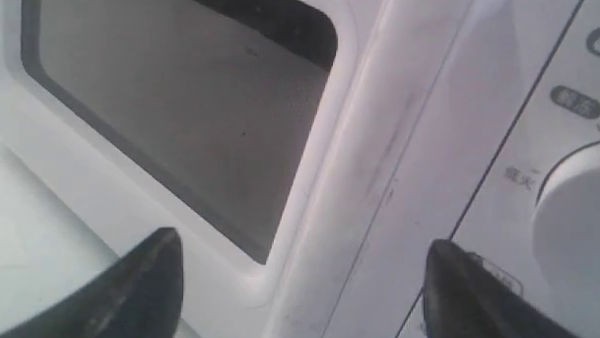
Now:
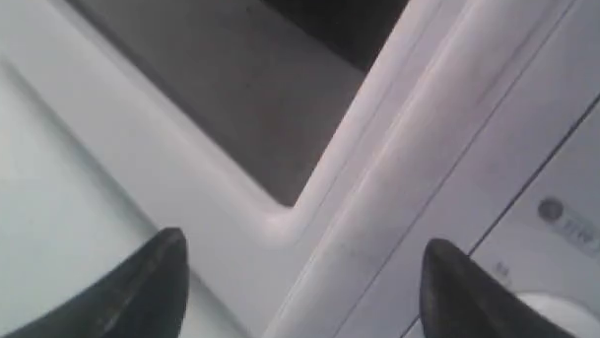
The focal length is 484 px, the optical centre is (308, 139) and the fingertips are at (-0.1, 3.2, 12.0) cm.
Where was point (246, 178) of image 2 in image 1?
[223, 237]
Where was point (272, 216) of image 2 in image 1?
[247, 275]
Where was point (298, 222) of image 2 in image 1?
[268, 282]
